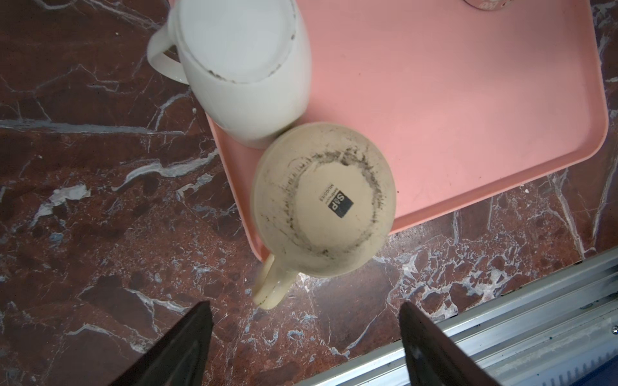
**How far are the pincers' tips from the cream mug at (322, 200)?**
5.1 cm

